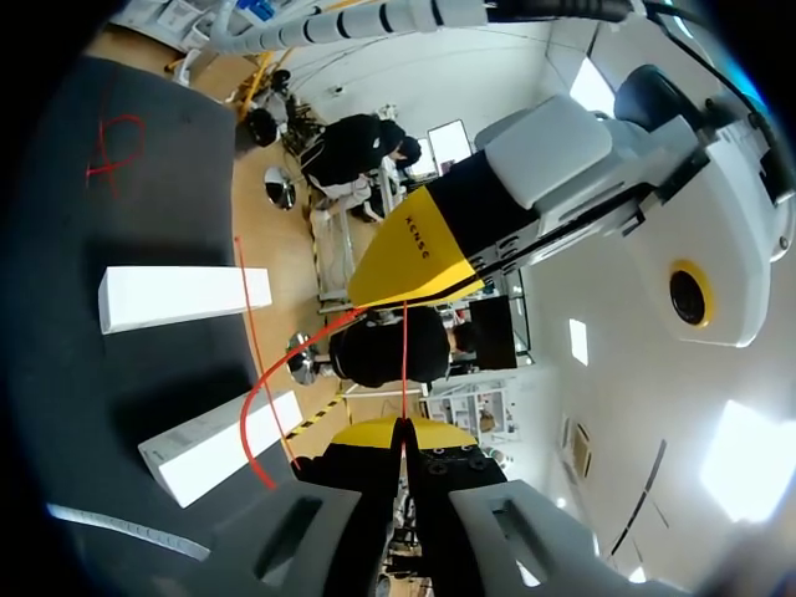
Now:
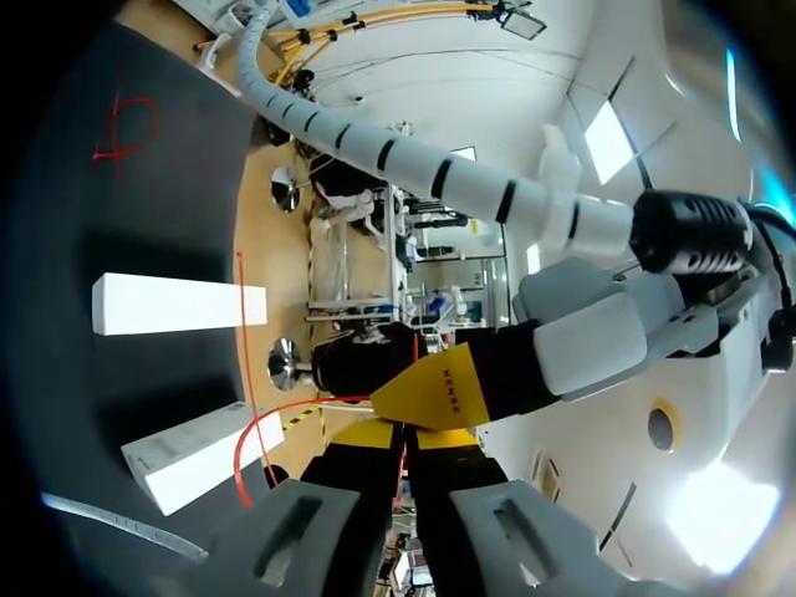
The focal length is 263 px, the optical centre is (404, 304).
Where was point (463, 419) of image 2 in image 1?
[436, 262]
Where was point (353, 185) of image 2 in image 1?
[346, 171]
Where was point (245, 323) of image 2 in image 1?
[250, 305]
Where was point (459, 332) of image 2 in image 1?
[473, 305]
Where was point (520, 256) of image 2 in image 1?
hidden
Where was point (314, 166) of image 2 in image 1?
[304, 159]
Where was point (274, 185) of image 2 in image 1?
[268, 186]
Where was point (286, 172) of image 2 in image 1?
[278, 171]
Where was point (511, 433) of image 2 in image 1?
[538, 401]
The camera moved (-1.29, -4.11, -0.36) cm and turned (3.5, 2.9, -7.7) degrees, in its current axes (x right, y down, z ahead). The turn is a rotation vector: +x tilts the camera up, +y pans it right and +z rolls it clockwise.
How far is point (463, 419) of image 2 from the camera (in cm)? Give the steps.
Same point in image 1: (436, 262)
Lens distortion: too large to triangulate
Depth by eye ≈ 7.5 cm
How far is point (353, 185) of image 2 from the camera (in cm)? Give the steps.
Same point in image 1: (346, 171)
Lens distortion: too large to triangulate
Depth by eye ≈ 143.3 cm
